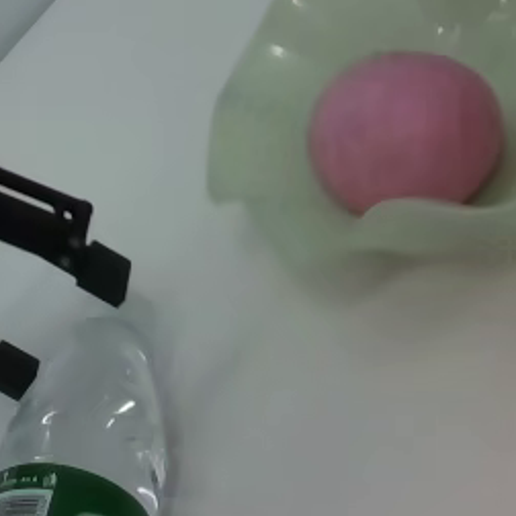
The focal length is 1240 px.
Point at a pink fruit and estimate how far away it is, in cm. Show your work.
Pixel: (408, 130)
Edges: (308, 142), (501, 118)
Apparent span = sqrt((501 - 308)**2 + (142 - 118)**2) = 194 px
True span ~ 6.5 cm
Distance = focal length * true span / apparent span = 1240 * 6.5 / 194 = 41.5 cm
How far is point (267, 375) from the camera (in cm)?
45.1
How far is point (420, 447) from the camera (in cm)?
37.9
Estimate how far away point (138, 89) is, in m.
0.701
